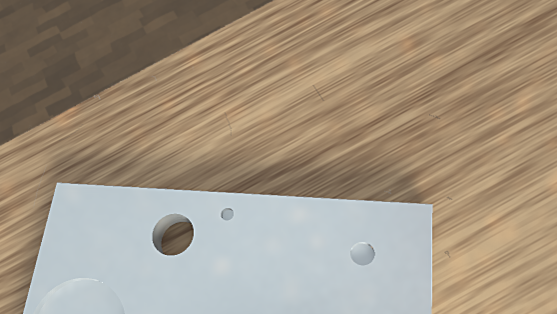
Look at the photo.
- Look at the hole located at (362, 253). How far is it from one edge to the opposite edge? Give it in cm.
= 1
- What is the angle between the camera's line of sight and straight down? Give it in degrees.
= 24
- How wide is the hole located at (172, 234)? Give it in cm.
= 2
